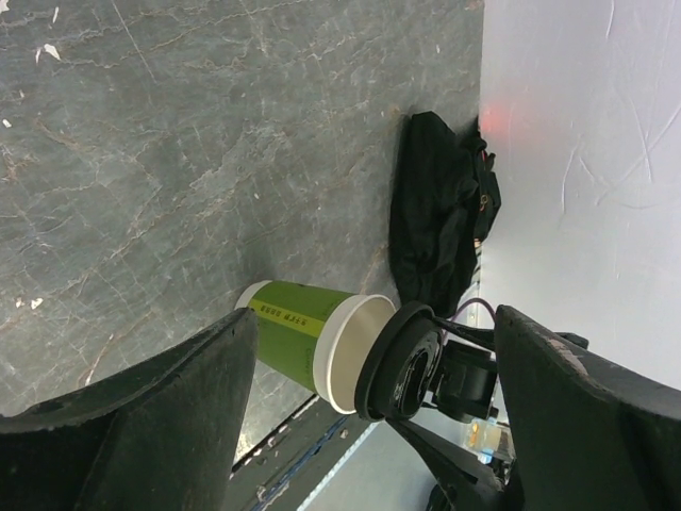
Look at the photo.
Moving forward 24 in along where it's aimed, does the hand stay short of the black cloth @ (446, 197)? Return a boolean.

False

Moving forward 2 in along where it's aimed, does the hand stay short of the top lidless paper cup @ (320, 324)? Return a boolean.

True

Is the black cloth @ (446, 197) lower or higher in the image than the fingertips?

Higher

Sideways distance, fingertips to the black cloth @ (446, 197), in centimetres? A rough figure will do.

Right: 8 cm

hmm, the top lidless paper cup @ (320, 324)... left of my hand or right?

Left

